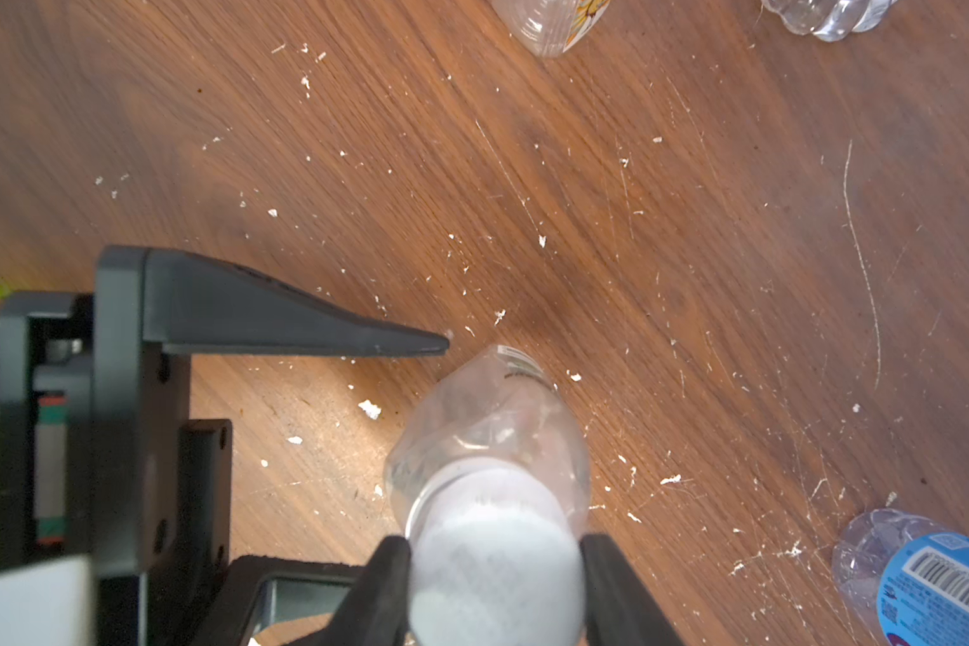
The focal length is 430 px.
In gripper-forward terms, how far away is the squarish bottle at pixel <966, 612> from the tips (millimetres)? Roughly 57 millimetres.
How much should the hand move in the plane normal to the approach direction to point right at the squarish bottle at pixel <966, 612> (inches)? Shift 8.8 inches right and 4.5 inches down.
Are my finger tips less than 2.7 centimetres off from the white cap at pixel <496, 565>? yes
